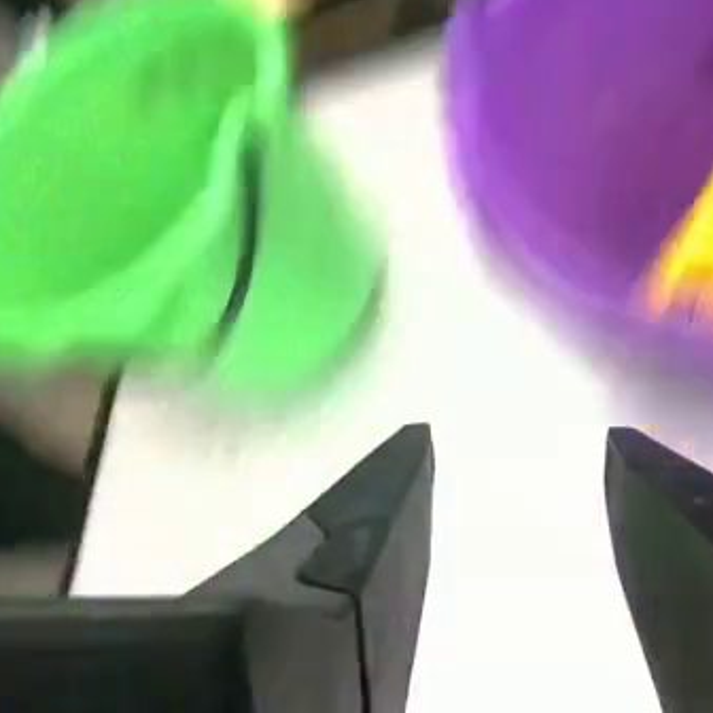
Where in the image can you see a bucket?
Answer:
column 595, row 141
